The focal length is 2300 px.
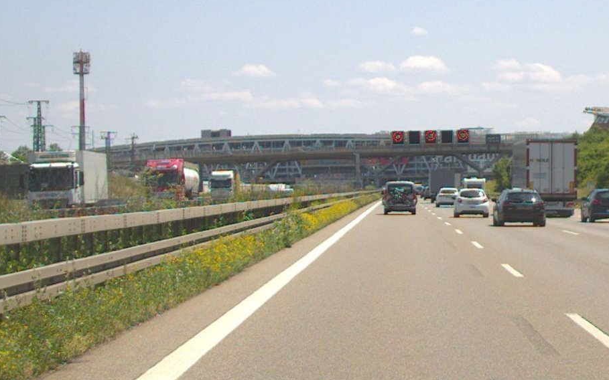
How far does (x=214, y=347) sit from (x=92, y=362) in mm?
2123

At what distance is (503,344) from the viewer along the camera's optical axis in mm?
21830

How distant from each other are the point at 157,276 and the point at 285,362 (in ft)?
23.7

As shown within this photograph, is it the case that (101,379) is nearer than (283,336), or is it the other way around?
(101,379)

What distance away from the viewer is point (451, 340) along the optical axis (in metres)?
22.4

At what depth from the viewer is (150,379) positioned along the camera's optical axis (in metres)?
17.9

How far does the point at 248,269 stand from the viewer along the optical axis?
36.3m

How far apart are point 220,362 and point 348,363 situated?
42.6 inches

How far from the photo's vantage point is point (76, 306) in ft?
69.7

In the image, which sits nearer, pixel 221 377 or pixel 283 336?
pixel 221 377

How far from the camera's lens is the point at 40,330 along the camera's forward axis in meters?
18.8

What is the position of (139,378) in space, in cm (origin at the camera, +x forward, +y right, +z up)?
(1791, -128, -146)

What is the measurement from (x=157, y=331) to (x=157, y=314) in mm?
1534

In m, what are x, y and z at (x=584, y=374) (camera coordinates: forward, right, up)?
(18.43, 2.26, -1.48)

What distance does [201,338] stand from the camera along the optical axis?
2247 centimetres

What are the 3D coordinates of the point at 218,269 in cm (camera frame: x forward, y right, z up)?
(3295, -122, -114)

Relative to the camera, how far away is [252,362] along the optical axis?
19574mm

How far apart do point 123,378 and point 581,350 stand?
4.90m

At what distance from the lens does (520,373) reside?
18550 millimetres

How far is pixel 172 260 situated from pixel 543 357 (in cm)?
1092
